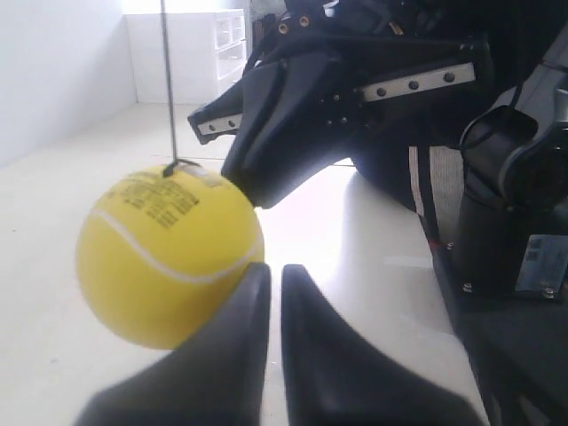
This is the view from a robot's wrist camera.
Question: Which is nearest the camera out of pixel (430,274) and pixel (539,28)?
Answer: Going with pixel (539,28).

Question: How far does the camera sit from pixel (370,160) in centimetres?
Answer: I'd estimate 68.1 cm.

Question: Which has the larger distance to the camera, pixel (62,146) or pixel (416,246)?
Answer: Pixel (62,146).

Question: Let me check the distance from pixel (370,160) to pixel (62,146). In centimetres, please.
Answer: 62.5 cm

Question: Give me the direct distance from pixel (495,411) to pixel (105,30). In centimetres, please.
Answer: Just about 111.0 cm.

